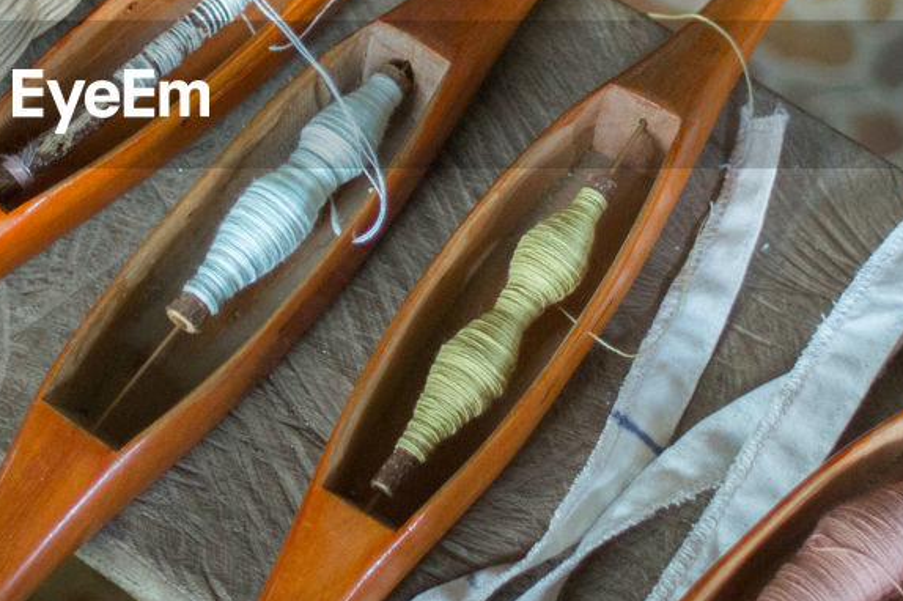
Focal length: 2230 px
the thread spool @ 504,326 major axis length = 0.11 m
